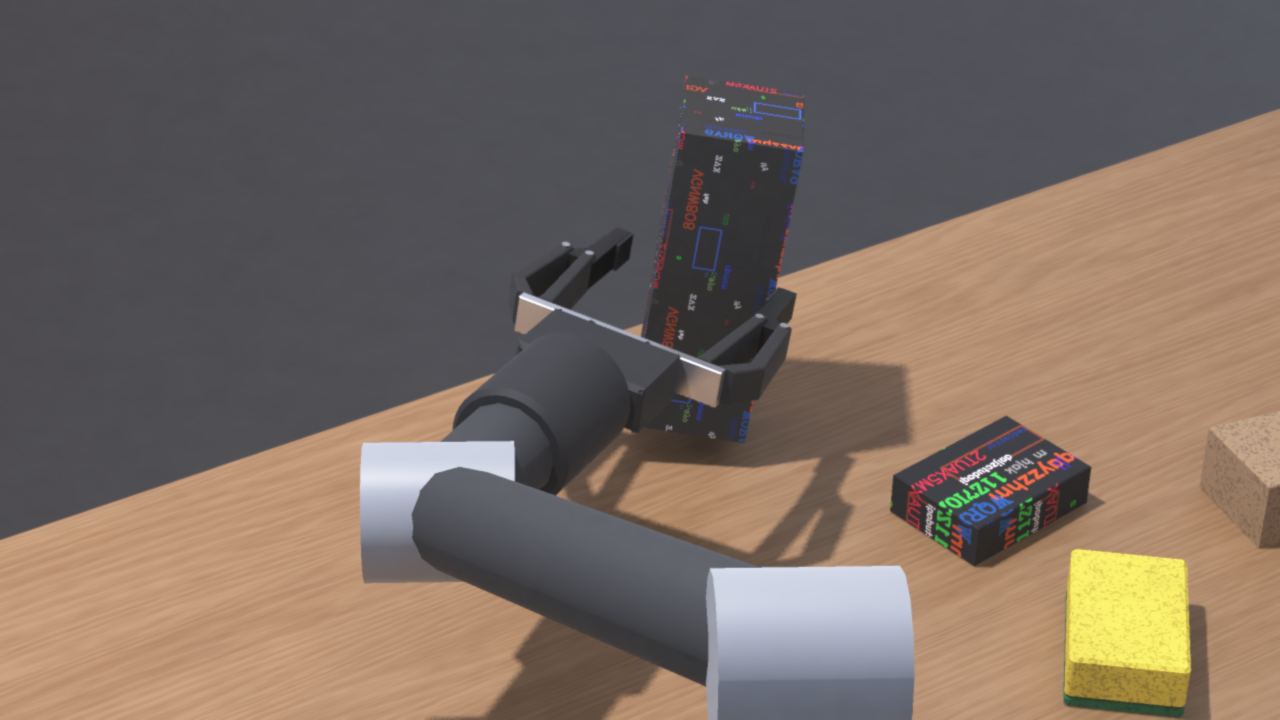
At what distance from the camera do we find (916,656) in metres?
1.519

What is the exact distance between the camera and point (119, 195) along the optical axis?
3.647 metres

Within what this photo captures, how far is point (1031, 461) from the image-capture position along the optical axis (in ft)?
5.328

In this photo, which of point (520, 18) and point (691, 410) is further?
point (520, 18)

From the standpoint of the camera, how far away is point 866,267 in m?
1.849

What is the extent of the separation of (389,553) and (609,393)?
0.170m

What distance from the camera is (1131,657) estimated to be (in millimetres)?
1470

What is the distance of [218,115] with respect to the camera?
12.563 feet

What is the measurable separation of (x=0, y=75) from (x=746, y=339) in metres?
2.578

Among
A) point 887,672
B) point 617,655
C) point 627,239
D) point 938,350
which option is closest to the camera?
point 887,672

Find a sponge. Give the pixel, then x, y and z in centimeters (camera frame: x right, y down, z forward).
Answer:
(1127, 633), at (25.7, 14.4, 148.7)

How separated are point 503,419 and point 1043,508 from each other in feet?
1.198

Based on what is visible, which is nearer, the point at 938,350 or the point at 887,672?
the point at 887,672

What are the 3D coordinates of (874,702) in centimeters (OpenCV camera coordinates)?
(8.7, 12.8, 105.4)

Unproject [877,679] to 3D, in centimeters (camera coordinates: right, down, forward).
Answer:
(8.8, 11.9, 105.0)

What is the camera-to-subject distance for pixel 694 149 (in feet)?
5.100

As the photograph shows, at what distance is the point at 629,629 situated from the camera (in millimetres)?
1153

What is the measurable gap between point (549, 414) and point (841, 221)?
7.377 feet
